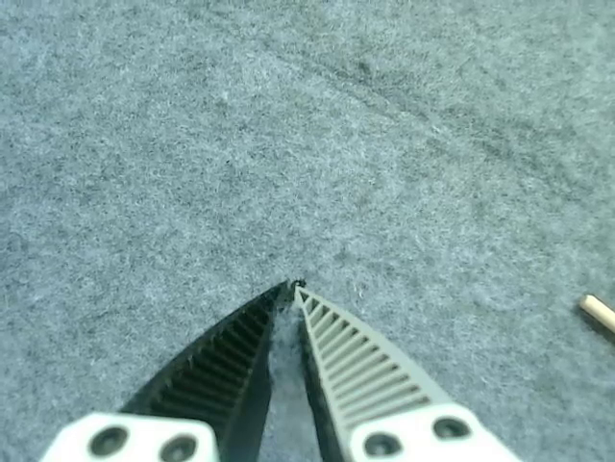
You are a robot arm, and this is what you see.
Q1. Q: distance between the spot at pixel (339, 134) and the spot at pixel (519, 249)? In cm, please. A rough figure will do. Digits only.
A1. 8

Q2. Q: distance between the spot at pixel (611, 385) and the spot at pixel (559, 414)? In cm, please. A rough figure will do. Digits only.
A2. 2

Q3. Q: distance between the spot at pixel (128, 249) and the spot at pixel (583, 176)? In cm, please. A rough figure will do. Digits only.
A3. 18

Q4. Which is farther away in this picture, the spot at pixel (611, 385) or the spot at pixel (455, 72)?
A4. spot at pixel (455, 72)

Q5. Which one is less deep in the scene, the spot at pixel (559, 414) or the spot at pixel (128, 249)?
A5. spot at pixel (559, 414)

Q6. Please tell me the depth of the spot at pixel (583, 176) as seen from the camera. In cm, please. A rough figure will do. Digits only.
A6. 17

Q7. camera to the spot at pixel (519, 249) distance pls
In cm, please. A rough figure will do. Digits only.
A7. 16

Q8. Looking at this photo, what's the depth of the spot at pixel (339, 134)? In cm, please. A rough figure will do. Digits only.
A8. 18

